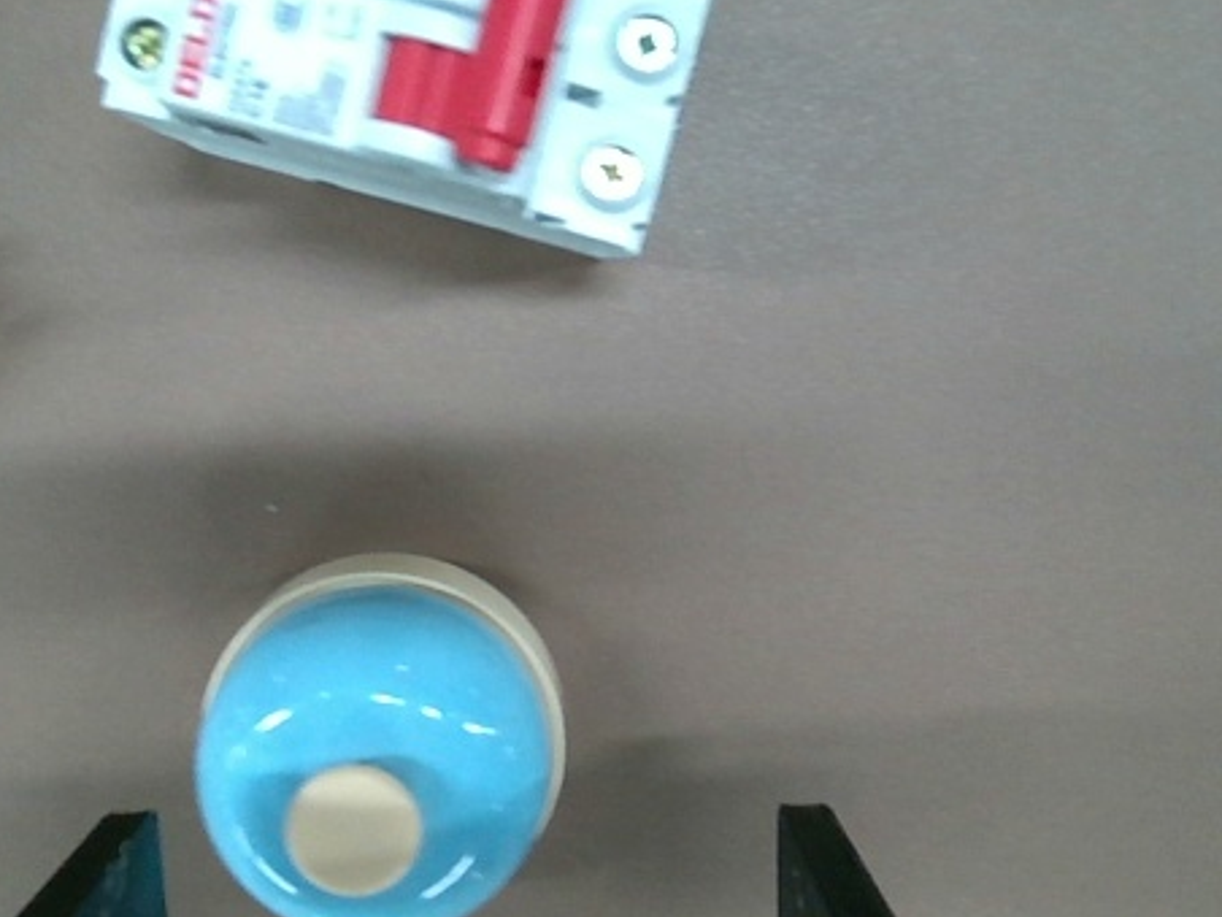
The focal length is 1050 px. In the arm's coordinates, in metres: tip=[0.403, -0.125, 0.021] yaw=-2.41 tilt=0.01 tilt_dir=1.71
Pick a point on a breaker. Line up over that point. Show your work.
Breaker: pixel (404, 28)
Where the gripper would land: (469, 828)
Error right in the picture ≈ -0.002 m
Error up in the picture ≈ 0.111 m
Picture right, in the arm's axes = (cos(yaw), sin(yaw)) = (cos(-2.41), sin(-2.41)) = (-0.744, -0.668)
Picture up, in the arm's axes = (-sin(yaw), cos(yaw)) = (0.668, -0.744)
Move = error right × picture right + error up × picture up = -0.002 × (-0.744, -0.668) + 0.111 × (0.668, -0.744) = (0.076, -0.081) m
Goal = tip + move = (0.403, -0.125) + (0.076, -0.081) = (0.479, -0.206) m
Length of the move = √(0.076² + (-0.081)²) = 0.111 m
Already lined up (within 0.02 m)? 0.111 ≥ 0.02, so no
